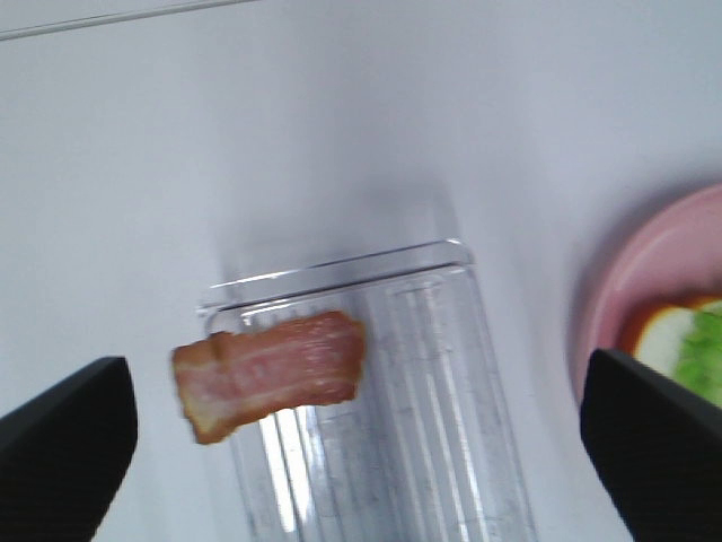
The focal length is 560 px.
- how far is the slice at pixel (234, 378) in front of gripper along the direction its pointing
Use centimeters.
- 12.9 centimeters
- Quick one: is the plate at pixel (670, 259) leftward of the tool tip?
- No
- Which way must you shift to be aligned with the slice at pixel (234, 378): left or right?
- Left
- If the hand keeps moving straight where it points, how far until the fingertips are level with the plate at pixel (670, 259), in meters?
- 0.190 meters
